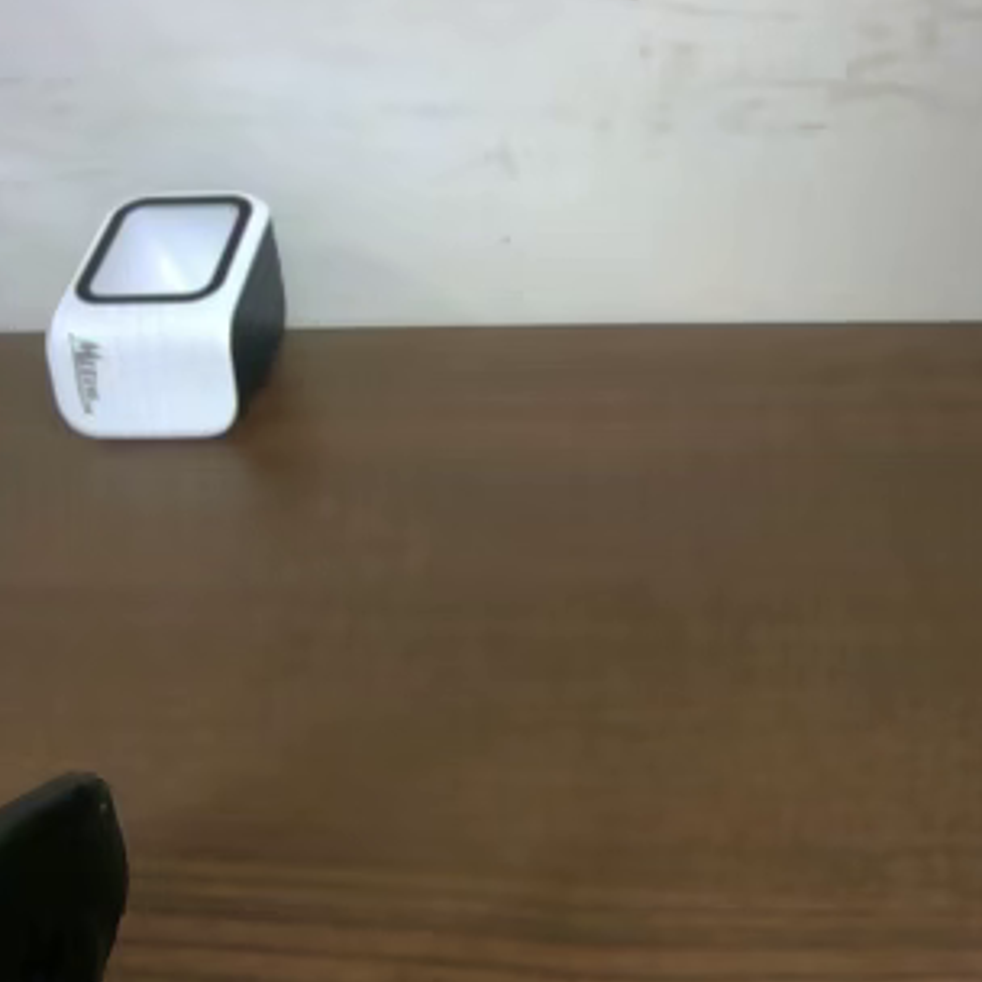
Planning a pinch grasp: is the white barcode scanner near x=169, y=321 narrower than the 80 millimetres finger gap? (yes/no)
No
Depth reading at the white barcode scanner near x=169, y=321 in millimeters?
492
